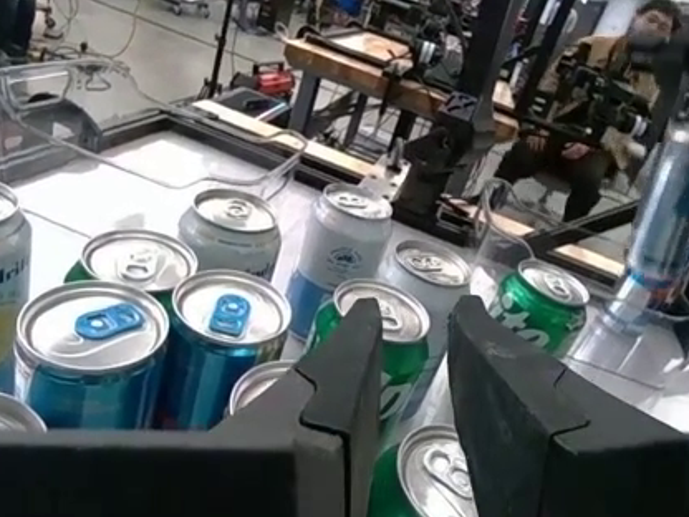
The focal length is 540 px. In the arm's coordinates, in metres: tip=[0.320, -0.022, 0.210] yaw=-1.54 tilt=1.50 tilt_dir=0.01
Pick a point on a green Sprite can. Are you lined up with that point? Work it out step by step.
Green Sprite can: at (404, 317)
Where the gripper would land if lowered straight down: below the image
Offset right in the image ≈ 0.039 m
Offset up in the image ≈ 0.160 m
Image right, in the arm's axes = (cos(yaw), sin(yaw)) = (cos(-1.54), sin(-1.54)) = (0.031, -1.000)
Image up, in the arm's axes = (-sin(yaw), cos(yaw)) = (1.000, 0.031)
Move = offset right * image right + offset up * image up = 0.039 * (0.031, -1.000) + 0.160 * (1.000, 0.031) = (0.161, -0.034) m
Goal = tip + move = (0.320, -0.022) + (0.161, -0.034) = (0.481, -0.056) m
Distance to move = sqrt(0.161^2 + (-0.034)^2) = 0.165 m
Lined up (within 0.02 m)? 0.165 >= 0.02, so no
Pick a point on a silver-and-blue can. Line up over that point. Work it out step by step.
Silver-and-blue can: at (91, 325)
Where the gripper would land if lowered straight down: below the image
Offset right in the image ≈ -0.096 m
Offset up in the image ≈ 0.080 m
Image right, in the arm's axes = (cos(yaw), sin(yaw)) = (cos(-1.54), sin(-1.54)) = (0.031, -1.000)
Image up, in the arm's axes = (-sin(yaw), cos(yaw)) = (1.000, 0.031)
Move = offset right * image right + offset up * image up = -0.096 * (0.031, -1.000) + 0.080 * (1.000, 0.031) = (0.077, 0.098) m
Goal = tip + move = (0.320, -0.022) + (0.077, 0.098) = (0.397, 0.076) m
Distance to move = sqrt(0.077^2 + 0.098^2) = 0.125 m
Lined up to begin with (within 0.02 m)? 0.125 >= 0.02, so no
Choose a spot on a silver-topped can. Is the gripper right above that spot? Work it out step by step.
Silver-topped can: at (227, 222)
Where the gripper would land if lowered straight down: below the image
Offset right in the image ≈ -0.073 m
Offset up in the image ≈ 0.209 m
Image right, in the arm's axes = (cos(yaw), sin(yaw)) = (cos(-1.54), sin(-1.54)) = (0.031, -1.000)
Image up, in the arm's axes = (-sin(yaw), cos(yaw)) = (1.000, 0.031)
Move = offset right * image right + offset up * image up = -0.073 * (0.031, -1.000) + 0.209 * (1.000, 0.031) = (0.207, 0.079) m
Goal = tip + move = (0.320, -0.022) + (0.207, 0.079) = (0.527, 0.057) m
Distance to move = sqrt(0.207^2 + 0.079^2) = 0.222 m
Lined up (within 0.02 m)? 0.222 >= 0.02, so no
